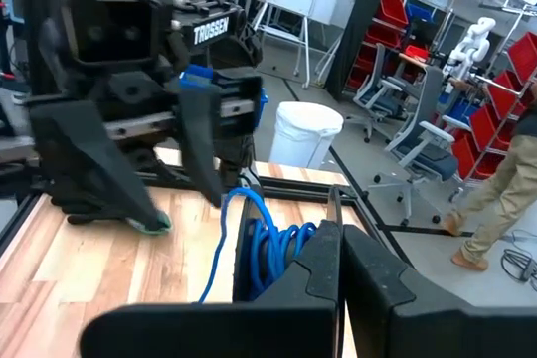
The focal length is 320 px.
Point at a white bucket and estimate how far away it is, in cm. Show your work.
Position in the image: (309, 123)
Opposite edges: (276, 130), (333, 139)
Size in pixels = sqrt((333 - 276)**2 + (139 - 130)**2) = 58 px
Physical size ~ 36.5 cm
Distance = focal length * physical size / size in pixels = 320 * 36.5 / 58 = 201.4 cm
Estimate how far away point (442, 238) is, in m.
2.486
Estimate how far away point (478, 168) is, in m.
3.002
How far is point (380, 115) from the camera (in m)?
3.799
